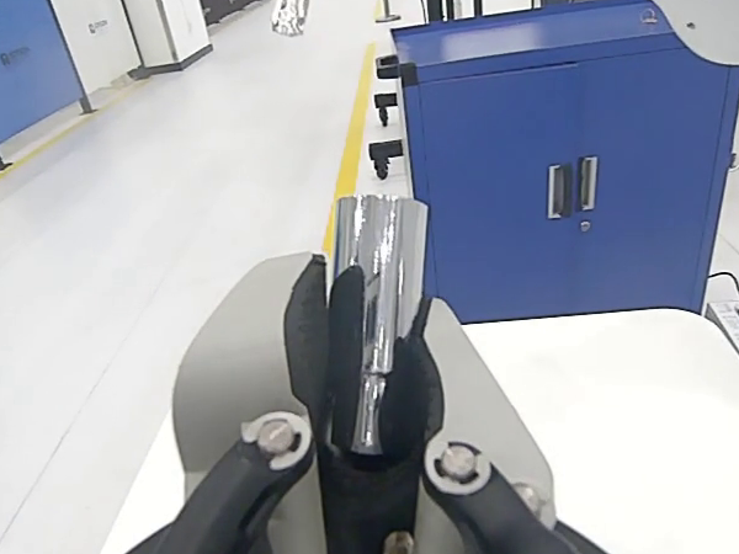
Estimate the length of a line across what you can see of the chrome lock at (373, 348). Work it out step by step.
True size ≈ 5.0 cm
Opposite edges: (368, 452), (383, 194)
Apparent size = √((383 − 368)² + (452 − 194)²) = 258 px
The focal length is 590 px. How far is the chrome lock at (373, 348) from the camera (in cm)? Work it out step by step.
Distance from the camera = focal length × true size ÷ apparent size = 590 × 5.0 ÷ 258 = 11.4 cm
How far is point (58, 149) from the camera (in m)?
4.211
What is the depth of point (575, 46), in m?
1.026
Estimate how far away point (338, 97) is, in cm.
418.5
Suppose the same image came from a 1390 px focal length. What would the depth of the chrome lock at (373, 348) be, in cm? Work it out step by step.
Distance from the camera = focal length × true size ÷ apparent size = 1390 × 5.0 ÷ 258 = 26.9 cm
